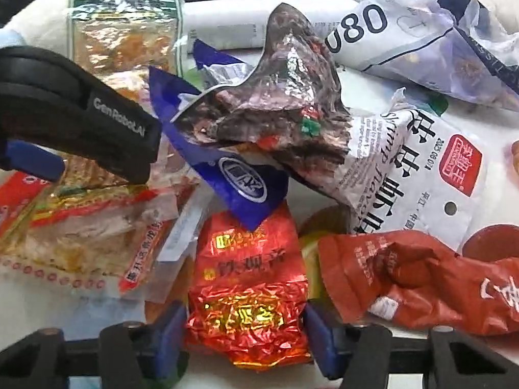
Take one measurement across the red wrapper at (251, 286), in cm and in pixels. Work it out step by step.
True span ≈ 4.5 cm
Opposite edges: (191, 289), (307, 285)
Span in pixels = sqrt((307 - 191)^2 + (289 - 285)^2) = 116 px
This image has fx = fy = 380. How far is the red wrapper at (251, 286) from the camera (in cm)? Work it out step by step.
Distance = focal length * true span / span in pixels = 380 * 4.5 / 116 = 14.7 cm
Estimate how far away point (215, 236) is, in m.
0.187
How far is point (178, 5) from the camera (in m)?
0.301
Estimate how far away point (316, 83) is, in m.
0.185
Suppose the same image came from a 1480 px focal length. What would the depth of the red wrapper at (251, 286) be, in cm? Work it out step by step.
Distance = focal length * true span / span in pixels = 1480 * 4.5 / 116 = 57.4 cm
